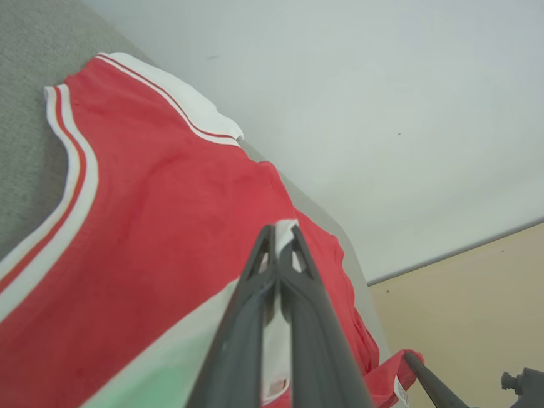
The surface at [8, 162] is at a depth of 5.9 inches.
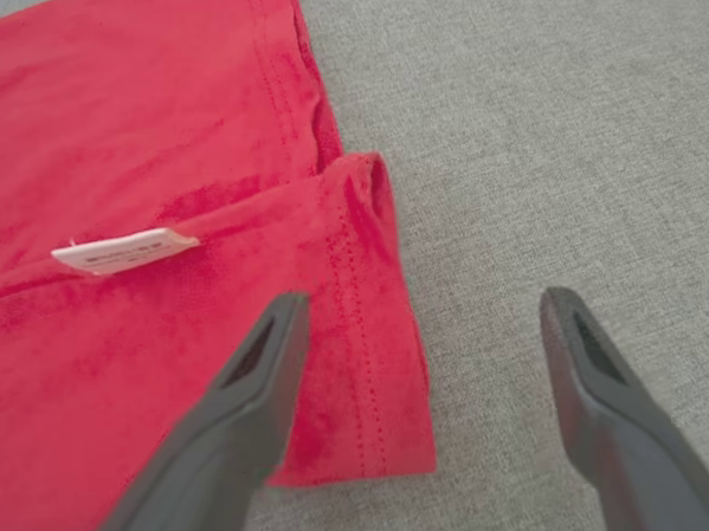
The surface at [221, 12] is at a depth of 10.2 inches.
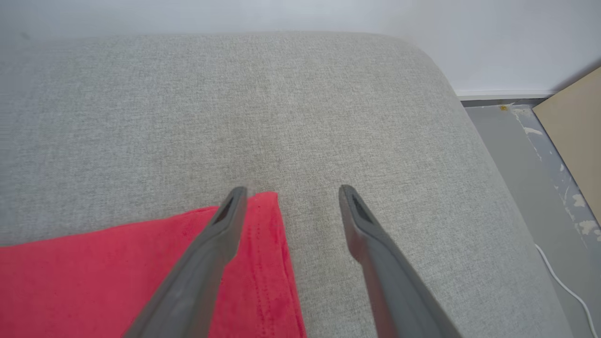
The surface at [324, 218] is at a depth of 5.9 inches.
